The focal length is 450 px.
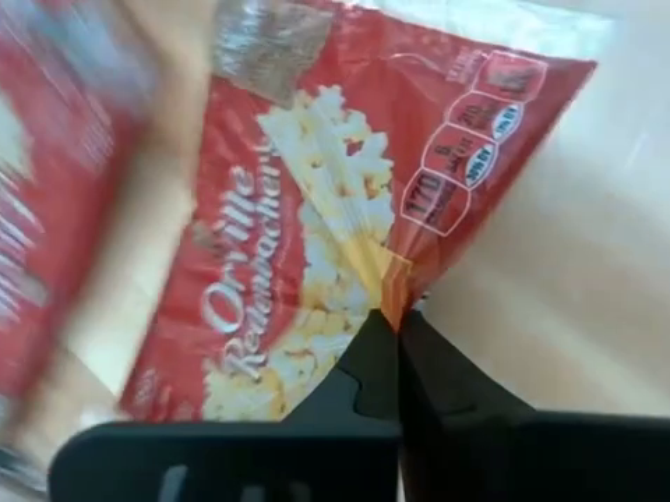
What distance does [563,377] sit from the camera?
13.7 centimetres

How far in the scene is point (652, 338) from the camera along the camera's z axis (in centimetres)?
12.9

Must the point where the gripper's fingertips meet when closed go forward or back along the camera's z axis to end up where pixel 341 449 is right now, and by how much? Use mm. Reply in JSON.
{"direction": "back", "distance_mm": 75}

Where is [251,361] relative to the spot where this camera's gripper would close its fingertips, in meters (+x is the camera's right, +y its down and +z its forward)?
(-0.041, 0.021, 0.053)

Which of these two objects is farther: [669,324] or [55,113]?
[55,113]

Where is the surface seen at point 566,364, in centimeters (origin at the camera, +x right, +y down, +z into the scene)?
(7.1, 3.5, 13.7)

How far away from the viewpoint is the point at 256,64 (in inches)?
6.40

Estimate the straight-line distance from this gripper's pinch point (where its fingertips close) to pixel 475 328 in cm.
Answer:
5.2

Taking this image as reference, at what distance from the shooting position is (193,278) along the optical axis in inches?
6.78

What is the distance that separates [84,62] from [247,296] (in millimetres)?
120

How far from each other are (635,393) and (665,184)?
6.1 cm

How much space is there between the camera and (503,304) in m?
0.144

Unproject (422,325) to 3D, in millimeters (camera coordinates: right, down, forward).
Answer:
(18, 16, 94)

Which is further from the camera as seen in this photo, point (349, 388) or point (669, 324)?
point (669, 324)

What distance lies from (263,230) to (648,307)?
0.122 m

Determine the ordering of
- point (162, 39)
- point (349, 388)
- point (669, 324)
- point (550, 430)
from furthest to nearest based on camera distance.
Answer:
point (162, 39)
point (669, 324)
point (349, 388)
point (550, 430)

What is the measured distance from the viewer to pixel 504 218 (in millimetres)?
145

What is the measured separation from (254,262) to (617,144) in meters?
0.121

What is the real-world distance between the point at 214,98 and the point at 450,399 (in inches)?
5.78

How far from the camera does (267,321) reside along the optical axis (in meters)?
0.160

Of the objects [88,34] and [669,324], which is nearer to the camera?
[669,324]

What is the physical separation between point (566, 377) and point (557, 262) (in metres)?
0.035

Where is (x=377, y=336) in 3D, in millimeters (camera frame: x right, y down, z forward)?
(8, 17, 88)

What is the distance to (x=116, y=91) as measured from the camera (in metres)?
0.183

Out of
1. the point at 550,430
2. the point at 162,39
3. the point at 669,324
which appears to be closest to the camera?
the point at 550,430

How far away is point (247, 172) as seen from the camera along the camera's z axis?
0.162 metres

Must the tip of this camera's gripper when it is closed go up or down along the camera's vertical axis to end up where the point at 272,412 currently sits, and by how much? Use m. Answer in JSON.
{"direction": "down", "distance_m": 0.038}
